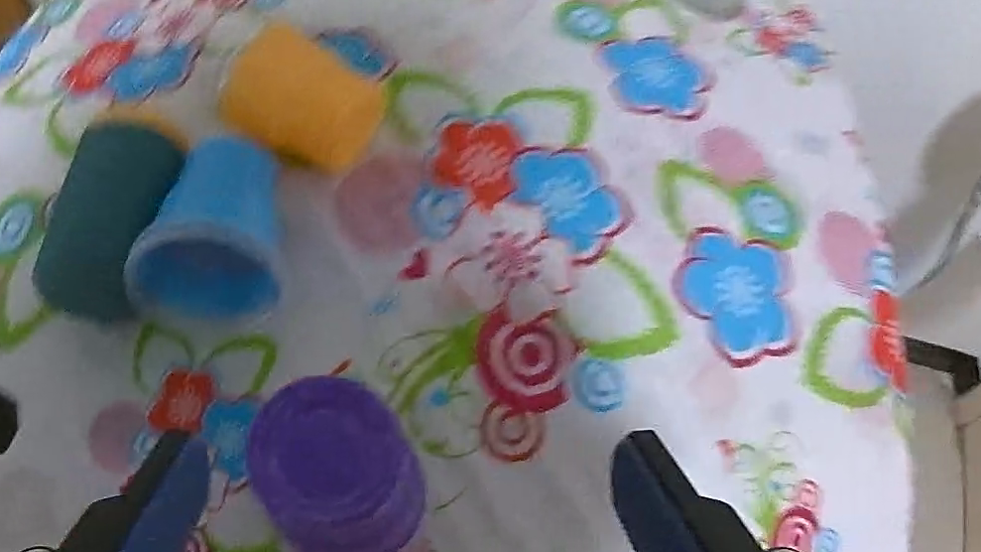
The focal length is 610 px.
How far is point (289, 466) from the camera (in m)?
0.188
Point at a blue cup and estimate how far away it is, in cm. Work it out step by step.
Position in the image: (206, 257)
Endpoints: (202, 143), (202, 319)
Size in pixels = 319 - 143 = 176 px
True size ≈ 8.9 cm
Depth = focal length × true size / size in pixels = 610 × 8.9 / 176 = 30.8 cm
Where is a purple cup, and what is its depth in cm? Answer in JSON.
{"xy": [333, 468], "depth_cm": 18.7}
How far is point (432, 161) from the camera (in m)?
0.349
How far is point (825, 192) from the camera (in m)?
0.340
